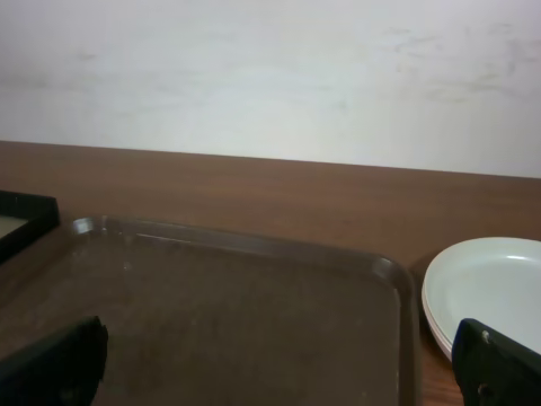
<question>Pick the farther one: point (417,373) or point (540,153).</question>
<answer>The farther one is point (540,153).</answer>
<question>I need to know: is point (461,192) over 1 m from the camera? Yes or no?</question>
<answer>no</answer>
<question>Given point (179,115) and point (89,226), return the one closer to the camera.</question>
<answer>Should be point (89,226).</answer>
